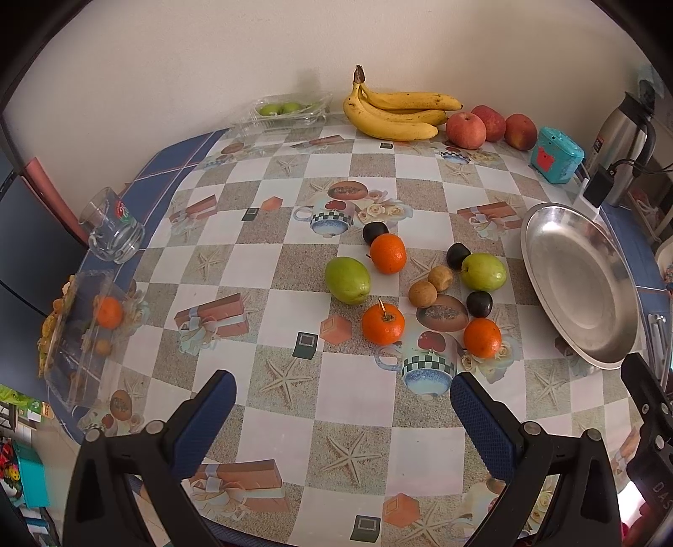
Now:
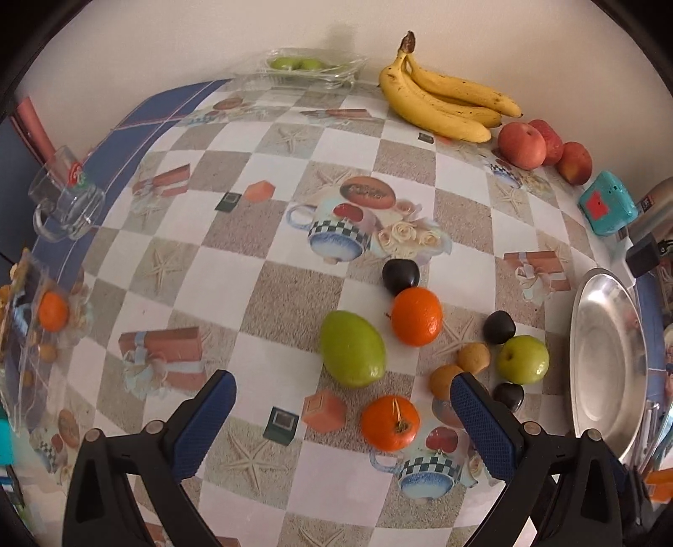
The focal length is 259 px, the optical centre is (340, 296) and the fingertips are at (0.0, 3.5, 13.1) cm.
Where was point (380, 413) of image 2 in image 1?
[371, 312]
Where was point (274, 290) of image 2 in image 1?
[291, 259]
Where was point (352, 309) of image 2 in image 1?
[342, 256]
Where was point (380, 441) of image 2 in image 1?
[376, 336]
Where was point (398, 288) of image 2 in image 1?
[373, 239]
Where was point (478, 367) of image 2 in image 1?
[442, 279]
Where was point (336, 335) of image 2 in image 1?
[332, 269]
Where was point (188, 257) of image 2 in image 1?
[226, 253]
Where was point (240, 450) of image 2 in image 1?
[276, 372]
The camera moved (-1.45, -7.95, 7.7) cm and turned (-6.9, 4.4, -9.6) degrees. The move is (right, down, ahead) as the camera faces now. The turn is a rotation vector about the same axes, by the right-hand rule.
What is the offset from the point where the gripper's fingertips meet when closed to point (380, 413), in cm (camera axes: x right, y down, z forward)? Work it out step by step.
Match in image 1: (371, 312)
Lens distortion: too large to triangulate
Estimated depth ≈ 14.0 cm
Right of the camera ≈ 2.3 cm
Down from the camera ≈ 6.9 cm
Offset = (right, down, depth) − fingertips = (2.3, 6.9, 14.0) − (0.0, 3.5, 13.1) = (2.3, 3.4, 0.9) cm
Would closing now pinch that exact spot? no
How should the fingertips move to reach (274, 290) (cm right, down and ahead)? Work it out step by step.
Match in image 1: (291, 259)
Lens distortion: small
Corrected for the turn = (291, 259) rotated by (6.9, -4.4, 9.6) degrees = (278, 216)
Shift in y = 216 − 290 = -74 px
Pixels from centre = 216 − 296 = -80 px
Depth = (focal length × move down − pixels from centre × move ahead) / shift = (259 × (-7.95) − (-80) × 7.7) / (-74) = (-2059.05 − (-616)) / (-74) = -1443.05 / (-74) = 19.5 cm
Right of the camera = (x − centre x) × depth / focal length = (274 − 340) × 19.5 / 259 = -5.0 cm
Down from the camera = (y − centre y) × depth / focal length = (290 − 296) × 19.5 / 259 = -0.5 cm
Offset = (right, down, depth) − fingertips = (-5.0, -0.5, 19.5) − (0.0, 3.5, 13.1) = (-5.0, -4.0, 6.4) cm
Would closing now pinch that exact spot? no
